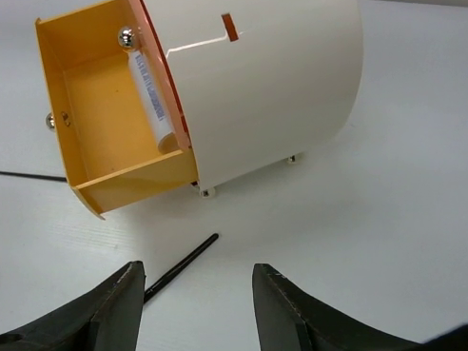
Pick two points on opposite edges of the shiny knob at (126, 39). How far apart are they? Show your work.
Actual span ~ 1.9 cm
Opposite edges: (126, 27), (126, 50)
Span in the image = 50 - 27 = 23 px
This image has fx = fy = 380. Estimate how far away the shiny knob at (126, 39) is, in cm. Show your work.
Distance from the camera = focal length * actual span / span in the image = 380 * 1.9 / 23 = 31.4 cm
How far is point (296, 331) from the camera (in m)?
0.081
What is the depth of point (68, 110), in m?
0.435
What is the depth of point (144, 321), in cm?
45.3
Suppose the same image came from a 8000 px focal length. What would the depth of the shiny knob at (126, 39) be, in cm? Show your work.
Distance from the camera = focal length * actual span / span in the image = 8000 * 1.9 / 23 = 660.9 cm
